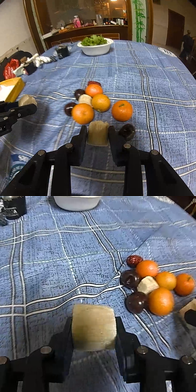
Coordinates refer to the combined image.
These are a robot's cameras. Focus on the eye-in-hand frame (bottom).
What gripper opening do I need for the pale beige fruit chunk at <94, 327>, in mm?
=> Around 30mm across.
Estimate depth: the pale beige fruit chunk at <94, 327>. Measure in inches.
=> 3.9in.
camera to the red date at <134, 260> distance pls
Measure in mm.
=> Somewhere near 220mm.
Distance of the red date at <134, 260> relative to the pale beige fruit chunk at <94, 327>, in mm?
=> I'd say 151mm.
